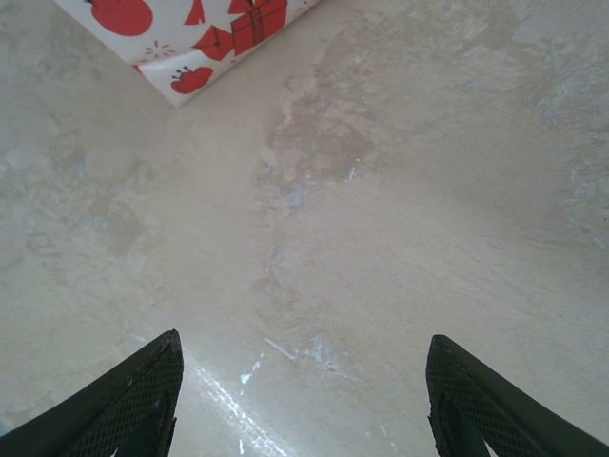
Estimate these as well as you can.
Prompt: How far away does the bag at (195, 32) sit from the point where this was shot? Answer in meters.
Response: About 0.268 meters.

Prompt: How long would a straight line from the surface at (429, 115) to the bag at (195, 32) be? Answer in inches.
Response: I get 6.9 inches.

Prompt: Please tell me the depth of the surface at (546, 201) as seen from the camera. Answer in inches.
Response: 8.8 inches.

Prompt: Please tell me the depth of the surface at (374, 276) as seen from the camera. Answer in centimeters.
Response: It's roughly 24.6 centimeters from the lens.

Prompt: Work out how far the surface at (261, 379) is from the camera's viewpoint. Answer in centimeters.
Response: Close to 25.7 centimeters.

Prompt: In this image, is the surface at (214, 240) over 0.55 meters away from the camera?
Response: no

